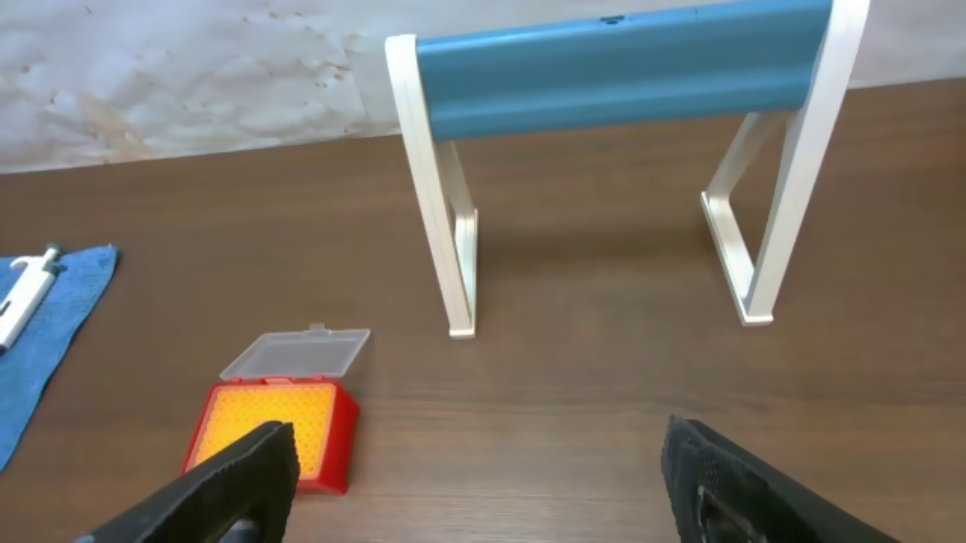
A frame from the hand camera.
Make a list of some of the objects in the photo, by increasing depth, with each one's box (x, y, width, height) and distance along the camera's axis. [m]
red pipette tip box: [183, 327, 185, 168], 0.441 m
blue cloth: [0, 246, 118, 225], 0.577 m

